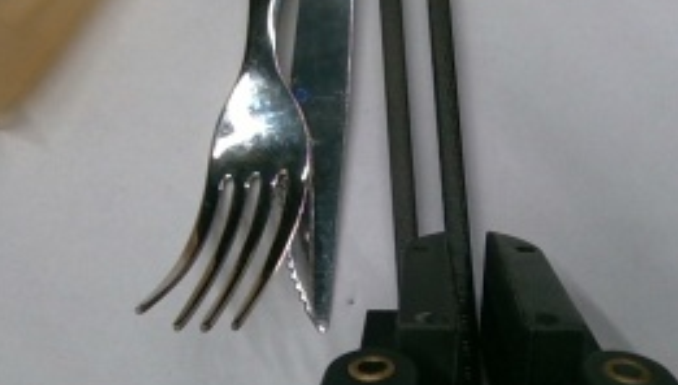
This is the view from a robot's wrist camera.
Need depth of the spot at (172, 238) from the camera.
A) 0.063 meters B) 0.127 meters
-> B) 0.127 meters
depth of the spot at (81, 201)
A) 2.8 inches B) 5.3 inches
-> B) 5.3 inches
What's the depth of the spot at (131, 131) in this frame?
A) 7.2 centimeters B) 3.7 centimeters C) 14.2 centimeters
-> C) 14.2 centimeters
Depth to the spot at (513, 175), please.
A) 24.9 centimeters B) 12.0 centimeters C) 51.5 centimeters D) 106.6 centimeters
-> B) 12.0 centimeters
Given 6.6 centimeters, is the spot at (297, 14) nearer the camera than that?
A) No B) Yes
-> A) No
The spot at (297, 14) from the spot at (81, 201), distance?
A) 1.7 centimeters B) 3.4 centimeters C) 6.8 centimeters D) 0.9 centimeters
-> C) 6.8 centimeters
